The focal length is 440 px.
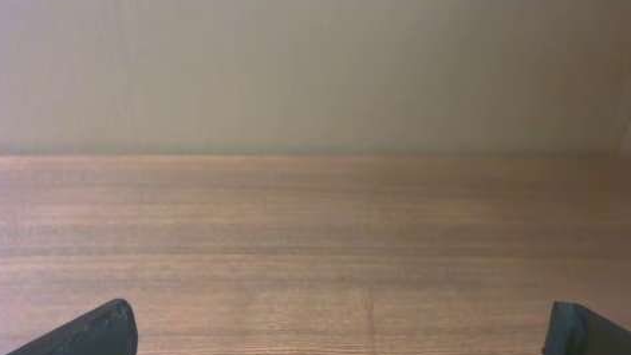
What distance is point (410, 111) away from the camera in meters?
0.627

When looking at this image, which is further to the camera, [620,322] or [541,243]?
[541,243]

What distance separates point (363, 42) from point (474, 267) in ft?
1.090

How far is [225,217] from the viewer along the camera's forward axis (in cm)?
48.6

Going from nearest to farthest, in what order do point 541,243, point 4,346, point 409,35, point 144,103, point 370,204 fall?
point 4,346 < point 541,243 < point 370,204 < point 409,35 < point 144,103

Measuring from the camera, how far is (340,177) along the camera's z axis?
573mm

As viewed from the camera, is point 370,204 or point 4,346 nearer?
point 4,346

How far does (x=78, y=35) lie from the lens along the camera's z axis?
57.2 centimetres

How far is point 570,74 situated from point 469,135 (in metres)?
0.169

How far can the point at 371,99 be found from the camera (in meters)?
0.617

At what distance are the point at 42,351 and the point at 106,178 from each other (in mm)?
542

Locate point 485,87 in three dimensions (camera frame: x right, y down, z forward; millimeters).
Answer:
(248, -131, 611)

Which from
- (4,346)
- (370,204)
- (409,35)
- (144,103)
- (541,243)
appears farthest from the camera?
(144,103)

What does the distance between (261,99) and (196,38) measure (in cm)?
11.6

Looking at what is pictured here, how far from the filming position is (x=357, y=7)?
0.561 metres

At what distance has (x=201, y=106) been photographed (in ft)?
2.025

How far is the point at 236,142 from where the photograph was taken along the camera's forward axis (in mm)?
643

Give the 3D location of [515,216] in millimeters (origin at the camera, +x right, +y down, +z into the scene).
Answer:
(231, 45, 487)

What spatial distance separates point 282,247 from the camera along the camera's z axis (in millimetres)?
437

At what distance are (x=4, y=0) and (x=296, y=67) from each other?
36.5cm

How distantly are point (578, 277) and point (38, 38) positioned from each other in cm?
68.4

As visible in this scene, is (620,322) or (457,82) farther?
(457,82)

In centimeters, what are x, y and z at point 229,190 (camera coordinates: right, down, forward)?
(-10.3, 1.6, 53.9)
